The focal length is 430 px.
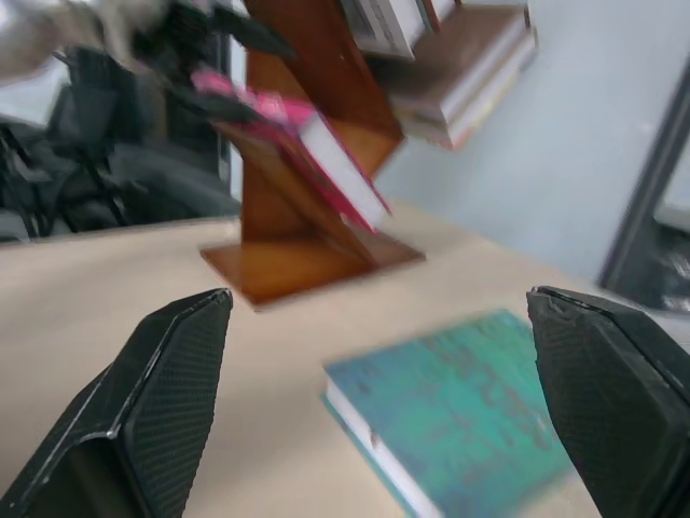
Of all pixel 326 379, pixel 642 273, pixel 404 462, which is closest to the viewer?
pixel 404 462

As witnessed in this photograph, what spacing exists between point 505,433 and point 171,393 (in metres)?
0.311

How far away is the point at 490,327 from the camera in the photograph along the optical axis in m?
0.455

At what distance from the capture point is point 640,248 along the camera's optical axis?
804mm

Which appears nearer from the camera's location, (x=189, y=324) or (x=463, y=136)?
(x=189, y=324)

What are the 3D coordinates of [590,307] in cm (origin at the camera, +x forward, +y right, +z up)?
(8.0, 4.8, -0.9)

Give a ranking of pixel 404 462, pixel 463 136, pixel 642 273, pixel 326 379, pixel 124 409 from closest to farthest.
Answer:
pixel 124 409 → pixel 404 462 → pixel 326 379 → pixel 463 136 → pixel 642 273

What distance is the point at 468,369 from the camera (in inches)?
15.13

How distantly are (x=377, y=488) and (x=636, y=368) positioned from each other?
10.77 inches

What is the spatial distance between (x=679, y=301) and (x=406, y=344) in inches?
30.43

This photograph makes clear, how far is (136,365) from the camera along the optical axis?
0.066m

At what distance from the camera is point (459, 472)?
0.921 ft

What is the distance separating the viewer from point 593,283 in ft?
2.745

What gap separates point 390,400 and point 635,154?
74.3 cm

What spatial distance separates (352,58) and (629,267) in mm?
687

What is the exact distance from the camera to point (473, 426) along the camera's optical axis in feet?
1.046

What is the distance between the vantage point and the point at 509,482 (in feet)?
0.910

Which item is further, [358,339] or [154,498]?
[358,339]

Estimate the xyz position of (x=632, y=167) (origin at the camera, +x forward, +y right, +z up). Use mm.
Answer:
(784, 550, 169)

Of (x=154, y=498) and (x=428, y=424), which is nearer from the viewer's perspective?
(x=154, y=498)

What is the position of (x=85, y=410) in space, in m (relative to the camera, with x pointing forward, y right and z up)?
(0.060, -0.036, -0.022)

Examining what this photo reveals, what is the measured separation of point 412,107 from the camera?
0.503m

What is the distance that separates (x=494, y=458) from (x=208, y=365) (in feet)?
0.901
